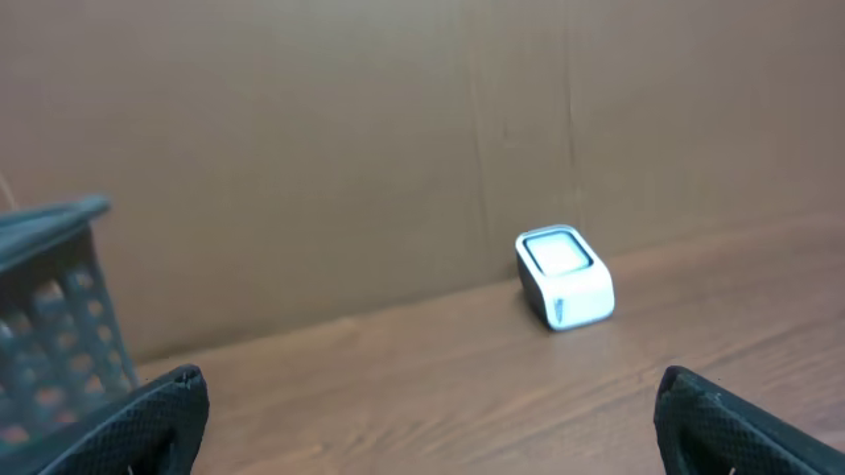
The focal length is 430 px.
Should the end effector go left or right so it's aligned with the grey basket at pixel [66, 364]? Left.
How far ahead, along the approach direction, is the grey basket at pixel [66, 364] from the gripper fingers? Approximately 17.2 centimeters.
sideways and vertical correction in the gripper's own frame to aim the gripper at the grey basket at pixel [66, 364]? 26.7 centimeters to the left / 15.2 centimeters down.
